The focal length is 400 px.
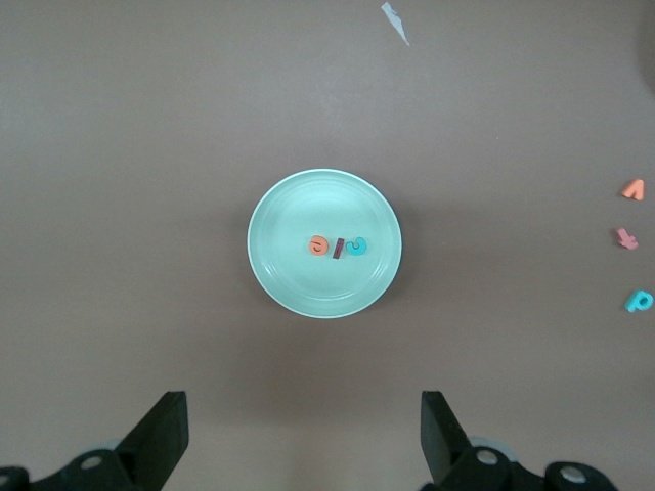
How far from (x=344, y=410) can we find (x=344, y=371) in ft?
0.217

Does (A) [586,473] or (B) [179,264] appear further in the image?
(B) [179,264]

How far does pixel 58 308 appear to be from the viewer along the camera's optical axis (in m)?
0.570

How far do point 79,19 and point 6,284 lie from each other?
1.233ft

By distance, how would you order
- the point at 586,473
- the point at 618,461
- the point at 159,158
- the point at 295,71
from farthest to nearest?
the point at 618,461, the point at 159,158, the point at 295,71, the point at 586,473

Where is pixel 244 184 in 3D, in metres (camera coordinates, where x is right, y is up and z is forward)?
(-0.112, 0.085, 0.515)

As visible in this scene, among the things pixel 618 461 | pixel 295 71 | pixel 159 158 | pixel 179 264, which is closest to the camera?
pixel 295 71

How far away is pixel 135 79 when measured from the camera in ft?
1.597

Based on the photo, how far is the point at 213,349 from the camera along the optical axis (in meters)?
0.577

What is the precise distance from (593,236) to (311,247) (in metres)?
0.370

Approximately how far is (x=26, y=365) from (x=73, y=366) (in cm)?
7.3

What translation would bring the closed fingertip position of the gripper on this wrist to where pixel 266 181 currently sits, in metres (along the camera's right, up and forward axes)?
(-0.072, 0.151, 0.349)

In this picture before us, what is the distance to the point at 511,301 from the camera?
542 millimetres

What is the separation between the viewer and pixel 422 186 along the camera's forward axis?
50.8 cm

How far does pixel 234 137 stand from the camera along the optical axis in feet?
1.641

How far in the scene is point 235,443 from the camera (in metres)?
0.618

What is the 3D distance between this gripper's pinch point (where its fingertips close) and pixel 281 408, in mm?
473

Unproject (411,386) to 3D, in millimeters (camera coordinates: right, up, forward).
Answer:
(119, -200, 580)

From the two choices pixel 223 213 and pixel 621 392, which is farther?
pixel 621 392

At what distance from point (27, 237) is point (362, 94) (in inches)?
19.49

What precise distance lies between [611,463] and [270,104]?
72.2 cm

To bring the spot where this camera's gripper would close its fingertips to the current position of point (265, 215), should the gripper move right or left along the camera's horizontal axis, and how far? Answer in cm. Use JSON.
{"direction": "left", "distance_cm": 7.3}

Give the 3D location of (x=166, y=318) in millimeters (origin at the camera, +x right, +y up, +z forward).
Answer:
(-236, -99, 568)

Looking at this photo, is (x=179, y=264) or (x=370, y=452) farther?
(x=370, y=452)

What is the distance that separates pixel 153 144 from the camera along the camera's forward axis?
506 millimetres

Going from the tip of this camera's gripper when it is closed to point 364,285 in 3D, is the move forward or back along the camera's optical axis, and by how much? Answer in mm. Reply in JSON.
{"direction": "forward", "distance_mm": 365}

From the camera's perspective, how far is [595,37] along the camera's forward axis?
0.458 meters
